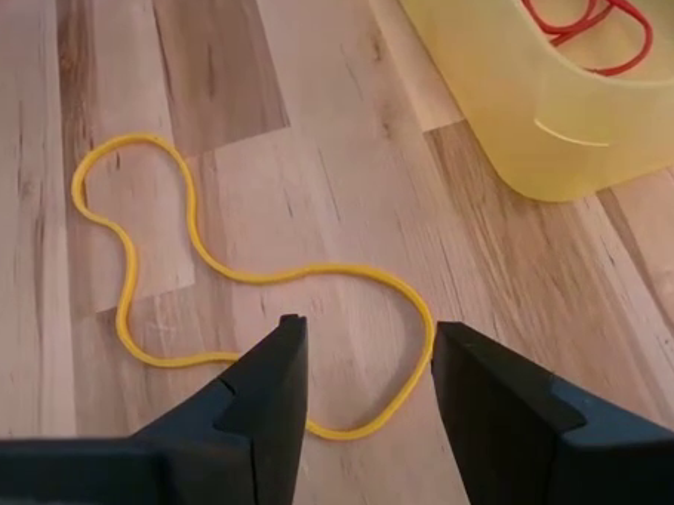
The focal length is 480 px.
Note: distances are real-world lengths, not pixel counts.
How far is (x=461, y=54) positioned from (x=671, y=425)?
0.390 feet

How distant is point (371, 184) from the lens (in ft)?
0.54

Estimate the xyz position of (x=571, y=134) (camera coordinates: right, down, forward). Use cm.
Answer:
(5.3, -2.7, 10.9)

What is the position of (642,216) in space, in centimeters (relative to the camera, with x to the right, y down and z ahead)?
(9.5, -1.1, 14.9)

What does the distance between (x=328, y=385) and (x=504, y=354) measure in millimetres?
68

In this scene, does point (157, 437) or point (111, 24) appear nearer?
point (157, 437)

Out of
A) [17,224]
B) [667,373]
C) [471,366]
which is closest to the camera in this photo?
[471,366]

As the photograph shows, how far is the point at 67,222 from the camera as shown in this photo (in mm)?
171

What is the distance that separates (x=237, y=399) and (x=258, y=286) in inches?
3.49

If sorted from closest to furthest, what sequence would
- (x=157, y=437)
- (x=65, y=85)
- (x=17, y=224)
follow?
(x=157, y=437)
(x=17, y=224)
(x=65, y=85)

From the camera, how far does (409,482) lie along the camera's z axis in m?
0.13

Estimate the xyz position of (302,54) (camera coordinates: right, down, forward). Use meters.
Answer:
(-0.013, -0.078, 0.188)

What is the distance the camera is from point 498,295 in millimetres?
145

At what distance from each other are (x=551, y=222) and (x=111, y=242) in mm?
147

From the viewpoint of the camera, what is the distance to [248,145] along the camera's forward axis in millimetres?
175

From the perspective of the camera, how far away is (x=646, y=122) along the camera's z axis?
102mm

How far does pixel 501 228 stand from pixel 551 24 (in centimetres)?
8.6

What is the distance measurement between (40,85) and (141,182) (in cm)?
7.2

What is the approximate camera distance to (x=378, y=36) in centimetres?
18.7

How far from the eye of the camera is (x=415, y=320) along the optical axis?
14.5 cm

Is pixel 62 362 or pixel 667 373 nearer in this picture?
pixel 667 373

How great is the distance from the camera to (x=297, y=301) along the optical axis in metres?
0.15

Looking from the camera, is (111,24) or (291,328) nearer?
(291,328)
